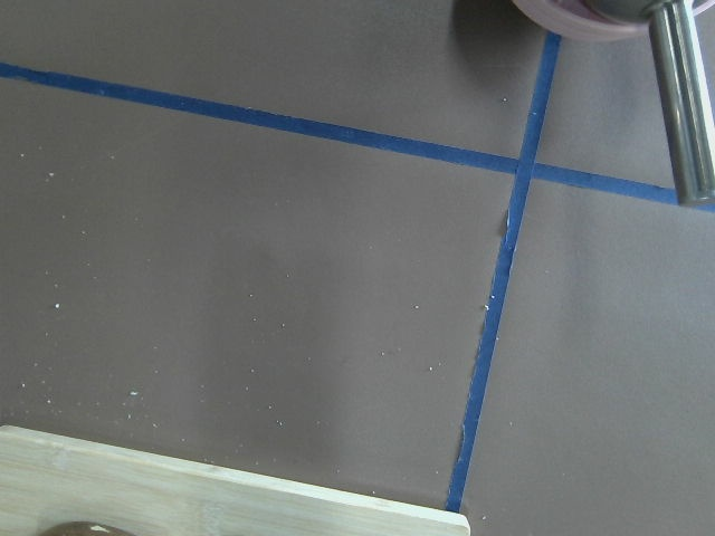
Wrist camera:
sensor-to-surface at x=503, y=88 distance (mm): 339
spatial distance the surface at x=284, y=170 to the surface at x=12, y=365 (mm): 236
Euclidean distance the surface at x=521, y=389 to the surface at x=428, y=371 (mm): 64
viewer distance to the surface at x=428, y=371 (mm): 351
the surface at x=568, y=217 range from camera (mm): 342
